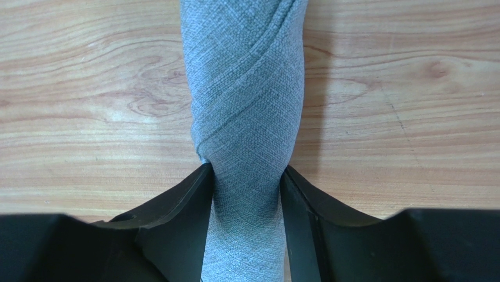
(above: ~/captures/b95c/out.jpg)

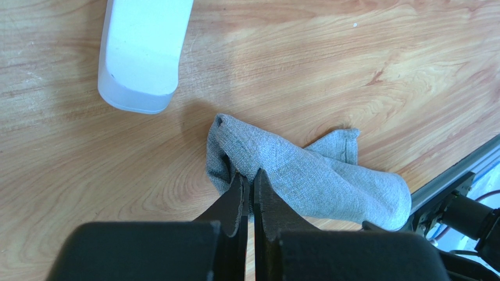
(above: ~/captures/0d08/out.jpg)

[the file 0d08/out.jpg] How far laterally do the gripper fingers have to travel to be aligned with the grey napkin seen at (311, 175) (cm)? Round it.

right 4

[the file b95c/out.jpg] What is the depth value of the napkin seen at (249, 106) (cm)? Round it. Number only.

11

